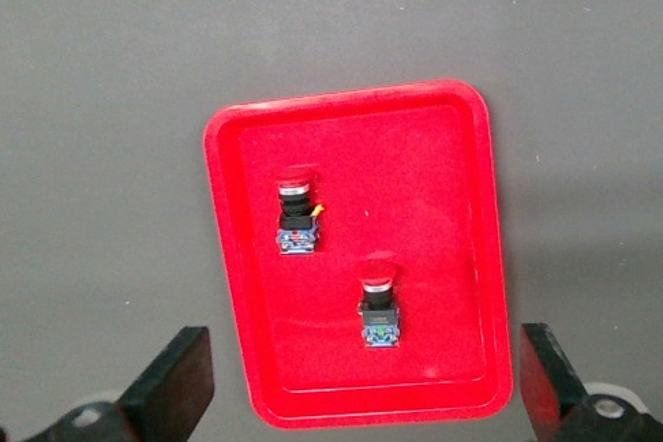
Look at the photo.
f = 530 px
Where do I need to move, side to side and up and down, to be pointing at the red tray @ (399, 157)?
A. 0.01 meters right, then 0.03 meters down
B. 0.01 meters right, then 0.03 meters up
B
Forward gap along the gripper's axis between gripper tips and the red tray?
A. 0.59 meters
B. 0.35 meters
C. 0.99 meters
B
